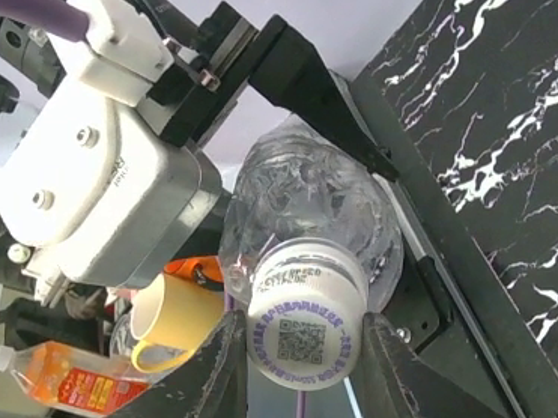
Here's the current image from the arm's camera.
Find the distance between pixel column 345, row 137 and the camera.

roughly 24.1 centimeters

How far back from the lens is pixel column 497, row 330?

roughly 42.0 centimeters

How far off is pixel column 515, row 18 from whoever took this picture?

roughly 51.7 centimeters

Compared with pixel column 471, row 241, is pixel column 227, row 77 closer to the camera?

yes

